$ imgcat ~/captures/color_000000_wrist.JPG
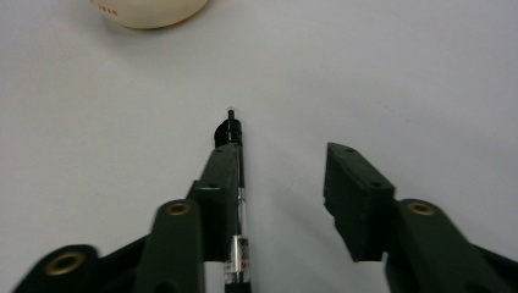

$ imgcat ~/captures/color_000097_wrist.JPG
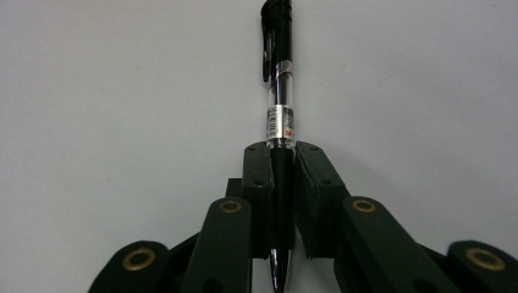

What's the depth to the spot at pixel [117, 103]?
0.134m
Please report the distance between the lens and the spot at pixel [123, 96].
0.135m
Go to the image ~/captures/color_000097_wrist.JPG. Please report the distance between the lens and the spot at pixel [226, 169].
0.117m
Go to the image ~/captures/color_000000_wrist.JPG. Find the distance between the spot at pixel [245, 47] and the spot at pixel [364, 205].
0.160m
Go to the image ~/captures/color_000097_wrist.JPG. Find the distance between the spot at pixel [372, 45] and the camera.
0.132m
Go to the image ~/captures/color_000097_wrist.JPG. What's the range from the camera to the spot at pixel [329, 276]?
0.099m
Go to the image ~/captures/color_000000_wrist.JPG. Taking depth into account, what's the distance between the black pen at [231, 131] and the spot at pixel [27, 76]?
0.163m
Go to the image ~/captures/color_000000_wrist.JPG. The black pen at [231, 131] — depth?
0.154m
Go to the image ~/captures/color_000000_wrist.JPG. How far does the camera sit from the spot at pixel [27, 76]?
0.192m
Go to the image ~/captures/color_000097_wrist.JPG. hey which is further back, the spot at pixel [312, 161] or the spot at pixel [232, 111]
The spot at pixel [232, 111]
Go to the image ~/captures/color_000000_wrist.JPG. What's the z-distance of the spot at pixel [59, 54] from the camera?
0.203m
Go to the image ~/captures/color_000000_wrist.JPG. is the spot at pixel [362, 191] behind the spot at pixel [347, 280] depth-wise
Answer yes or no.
No
